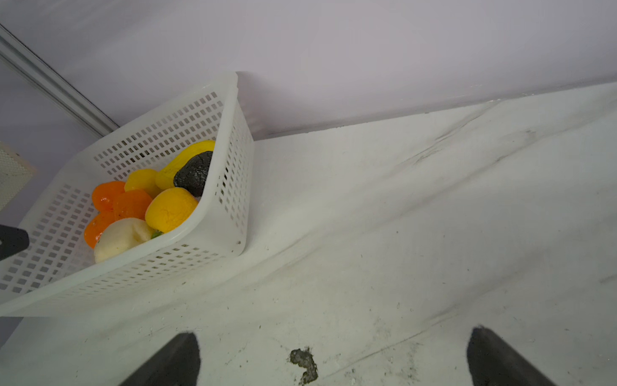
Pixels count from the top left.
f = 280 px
[INFO] measured depth of pixel (78,321): 42.9 cm
[INFO] measured depth of pixel (386,173): 31.3 cm
[INFO] measured depth of pixel (395,132): 34.1 cm
